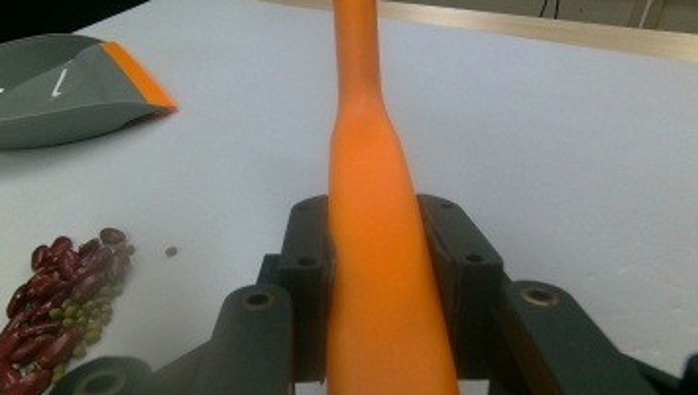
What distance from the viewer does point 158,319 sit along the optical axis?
166mm

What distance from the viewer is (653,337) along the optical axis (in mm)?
144

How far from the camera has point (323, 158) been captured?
23.8 centimetres

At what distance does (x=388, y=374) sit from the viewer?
67 millimetres

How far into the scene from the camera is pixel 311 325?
0.077 m

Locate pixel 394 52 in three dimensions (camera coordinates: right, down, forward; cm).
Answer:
(3.5, -11.3, 33.5)

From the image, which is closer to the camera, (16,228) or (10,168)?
(16,228)

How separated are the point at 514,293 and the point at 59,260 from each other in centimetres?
19.7

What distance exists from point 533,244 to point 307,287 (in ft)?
0.434

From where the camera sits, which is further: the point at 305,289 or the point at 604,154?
the point at 604,154

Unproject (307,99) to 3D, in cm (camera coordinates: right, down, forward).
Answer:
(-2.8, -6.7, 29.2)

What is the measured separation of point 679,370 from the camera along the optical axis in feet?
0.422

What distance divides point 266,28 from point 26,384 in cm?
34.9

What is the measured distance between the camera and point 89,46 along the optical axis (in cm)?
39.0

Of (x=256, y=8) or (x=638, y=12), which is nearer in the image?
(x=256, y=8)

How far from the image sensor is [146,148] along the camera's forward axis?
0.872 feet

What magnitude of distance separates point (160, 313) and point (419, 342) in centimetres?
13.3

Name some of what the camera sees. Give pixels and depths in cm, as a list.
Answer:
- dustpan (26, 89): 35.4 cm
